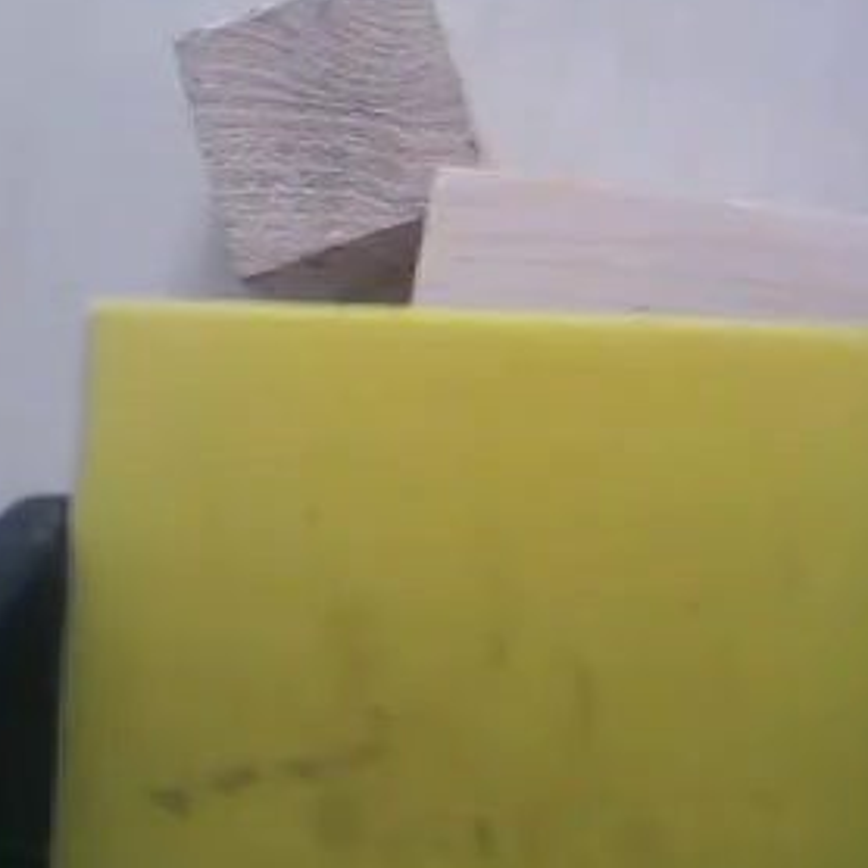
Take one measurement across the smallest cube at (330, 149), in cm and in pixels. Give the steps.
Actual span ≈ 4.8 cm
Opposite edges: (212, 183), (468, 110)
Span in pixels = sqrt((468 - 212)^2 + (183 - 110)^2) = 266 px
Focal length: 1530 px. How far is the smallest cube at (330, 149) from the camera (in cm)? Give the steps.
Distance from the camera = focal length * actual span / span in pixels = 1530 * 4.8 / 266 = 27.6 cm
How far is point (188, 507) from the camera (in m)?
0.10
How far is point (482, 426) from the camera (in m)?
0.10
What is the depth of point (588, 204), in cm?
24.5
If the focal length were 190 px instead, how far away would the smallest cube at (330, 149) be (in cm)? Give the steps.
Distance from the camera = focal length * actual span / span in pixels = 190 * 4.8 / 266 = 3.4 cm
